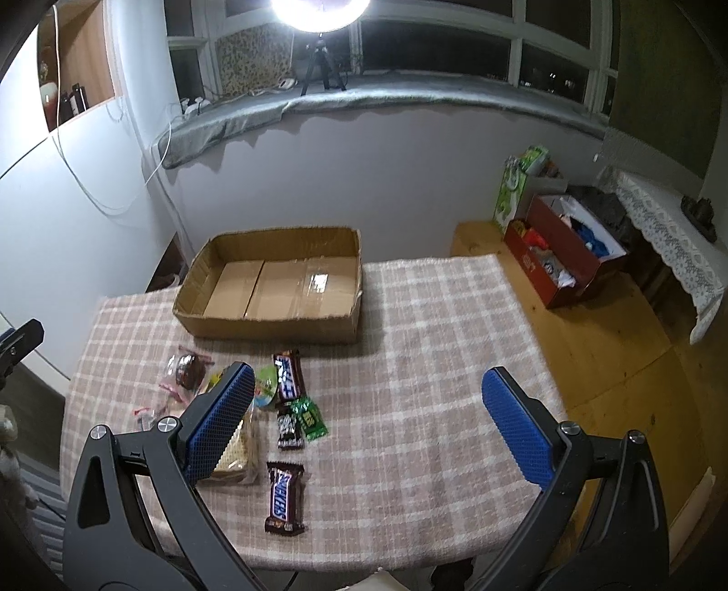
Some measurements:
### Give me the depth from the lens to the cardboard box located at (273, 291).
41.2cm

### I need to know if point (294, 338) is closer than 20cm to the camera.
no

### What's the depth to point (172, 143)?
57.4cm

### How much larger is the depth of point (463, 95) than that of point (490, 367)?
30.5cm

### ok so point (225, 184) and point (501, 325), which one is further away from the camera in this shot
point (225, 184)

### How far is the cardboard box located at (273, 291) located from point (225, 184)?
51.0cm

